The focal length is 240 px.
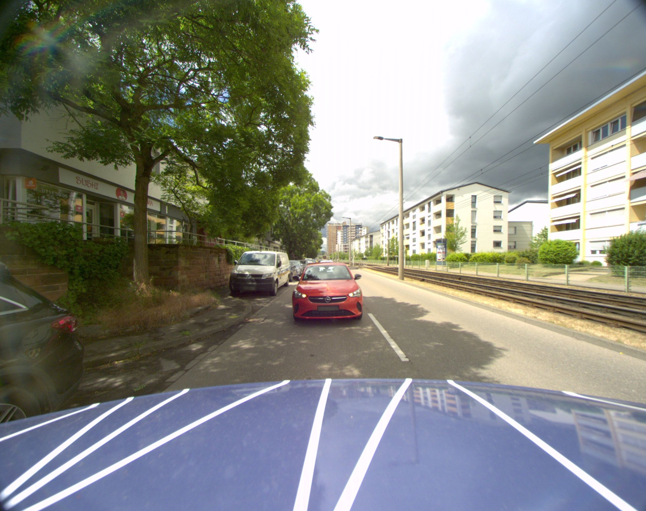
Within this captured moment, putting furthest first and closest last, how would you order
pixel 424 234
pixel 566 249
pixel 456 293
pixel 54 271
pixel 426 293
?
pixel 424 234
pixel 566 249
pixel 456 293
pixel 426 293
pixel 54 271

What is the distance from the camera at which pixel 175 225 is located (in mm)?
14737

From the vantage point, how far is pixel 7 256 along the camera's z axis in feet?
12.3

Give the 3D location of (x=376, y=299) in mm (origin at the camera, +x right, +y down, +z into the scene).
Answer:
(2169, 1762, 9425)

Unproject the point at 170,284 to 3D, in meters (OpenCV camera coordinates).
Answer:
(-4.96, 0.93, 7.84)

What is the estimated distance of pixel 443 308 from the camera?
7.38 m

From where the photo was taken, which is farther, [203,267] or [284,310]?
[203,267]

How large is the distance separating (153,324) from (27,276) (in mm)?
1961

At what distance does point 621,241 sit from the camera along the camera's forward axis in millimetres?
12875

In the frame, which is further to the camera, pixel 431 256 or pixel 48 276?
pixel 431 256

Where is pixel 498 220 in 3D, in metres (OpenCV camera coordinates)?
(31.81, -6.31, 42.16)

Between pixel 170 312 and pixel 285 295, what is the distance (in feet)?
19.8

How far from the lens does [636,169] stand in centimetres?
1818

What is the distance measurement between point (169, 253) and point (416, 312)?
803 cm

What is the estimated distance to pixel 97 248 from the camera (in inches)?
259

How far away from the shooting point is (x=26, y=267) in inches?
157

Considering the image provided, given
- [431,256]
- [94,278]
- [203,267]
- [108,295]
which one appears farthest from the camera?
[431,256]

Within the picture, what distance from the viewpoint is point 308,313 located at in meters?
5.11

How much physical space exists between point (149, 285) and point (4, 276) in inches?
99.1

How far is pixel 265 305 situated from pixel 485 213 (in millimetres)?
46907

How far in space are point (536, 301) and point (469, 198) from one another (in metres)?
39.5

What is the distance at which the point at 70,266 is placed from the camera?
14.9ft

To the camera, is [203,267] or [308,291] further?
[203,267]
